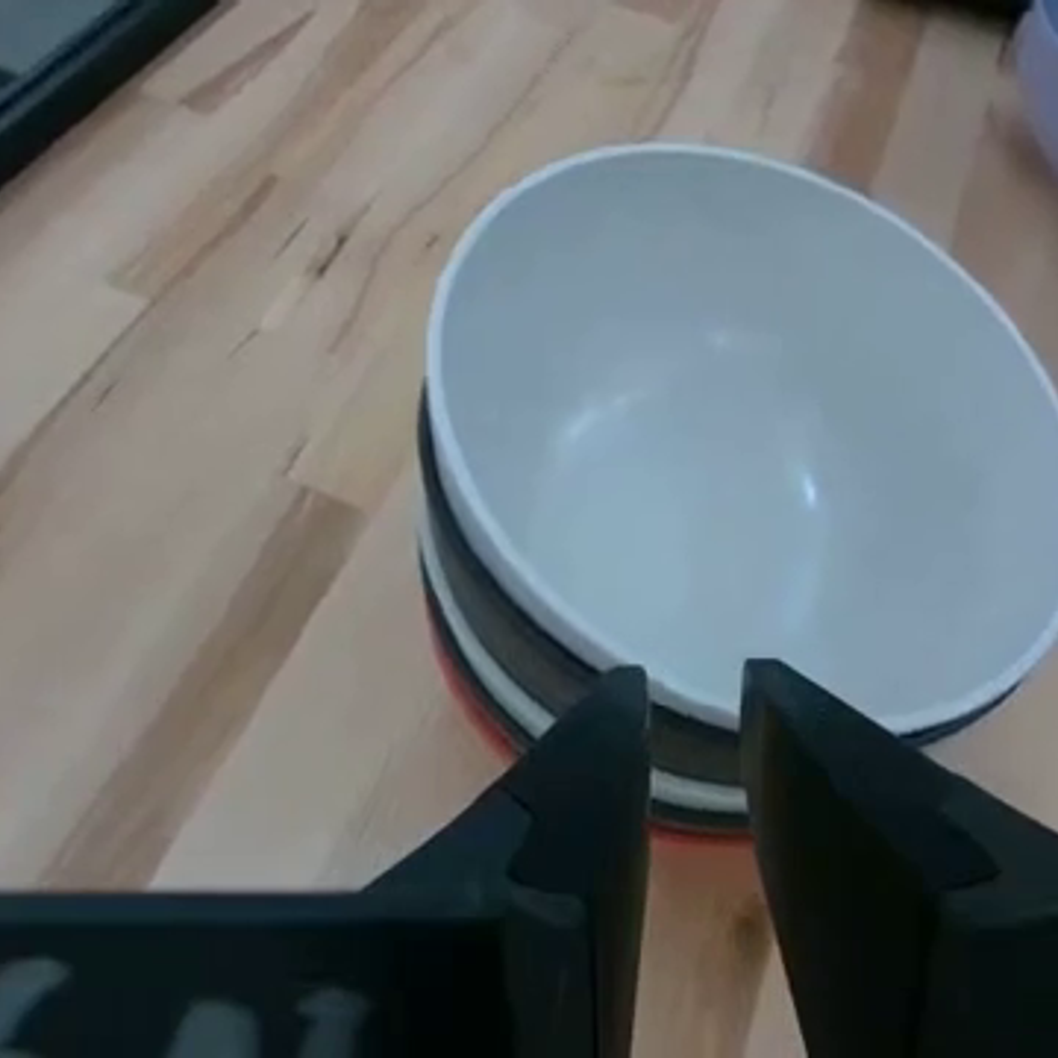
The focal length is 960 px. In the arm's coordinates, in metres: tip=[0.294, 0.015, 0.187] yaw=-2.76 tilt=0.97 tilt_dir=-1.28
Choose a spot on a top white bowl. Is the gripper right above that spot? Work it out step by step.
Top white bowl: pixel (747, 398)
Where the gripper would land: (551, 1001)
Error right in the image ≈ 0.038 m
Error up in the image ≈ 0.126 m
Image right, in the arm's axes = (cos(yaw), sin(yaw)) = (cos(-2.76), sin(-2.76)) = (-0.928, -0.372)
Image up, in the arm's axes = (-sin(yaw), cos(yaw)) = (0.372, -0.928)
Move = error right * image right + error up * image up = 0.038 * (-0.928, -0.372) + 0.126 * (0.372, -0.928) = (0.012, -0.131) m
Goal = tip + move = (0.294, 0.015) + (0.012, -0.131) = (0.306, -0.116) m
Length of the move = sqrt(0.012^2 + (-0.131)^2) = 0.132 m
Lined up (within 0.02 m)? 0.132 >= 0.02, so no
